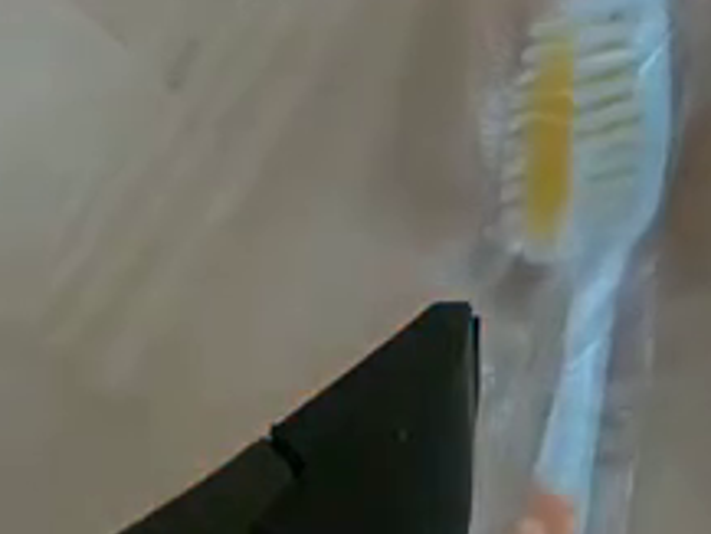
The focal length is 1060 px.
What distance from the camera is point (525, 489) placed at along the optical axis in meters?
0.14

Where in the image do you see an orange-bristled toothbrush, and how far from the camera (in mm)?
[581,126], 121 mm

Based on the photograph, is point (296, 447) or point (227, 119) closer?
point (296, 447)

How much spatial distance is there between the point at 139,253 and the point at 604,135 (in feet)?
0.20

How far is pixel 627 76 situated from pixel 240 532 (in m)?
0.07

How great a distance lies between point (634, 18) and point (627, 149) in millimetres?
16

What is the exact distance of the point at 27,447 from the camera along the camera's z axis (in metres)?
0.16

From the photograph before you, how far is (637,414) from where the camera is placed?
5.36 inches

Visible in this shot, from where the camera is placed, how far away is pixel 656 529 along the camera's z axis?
0.14 metres

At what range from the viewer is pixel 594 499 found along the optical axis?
14.2 cm

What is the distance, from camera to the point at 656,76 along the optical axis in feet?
0.38

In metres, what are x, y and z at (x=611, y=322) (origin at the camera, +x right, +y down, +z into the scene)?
(0.032, 0.007, 0.131)

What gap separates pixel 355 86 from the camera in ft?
0.41

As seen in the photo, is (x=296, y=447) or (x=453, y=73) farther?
(x=453, y=73)

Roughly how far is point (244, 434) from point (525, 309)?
42mm

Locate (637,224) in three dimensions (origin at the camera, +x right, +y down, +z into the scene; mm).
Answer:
(34, -5, 125)

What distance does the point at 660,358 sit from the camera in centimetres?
13.2

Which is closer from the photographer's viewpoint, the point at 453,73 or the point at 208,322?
the point at 453,73
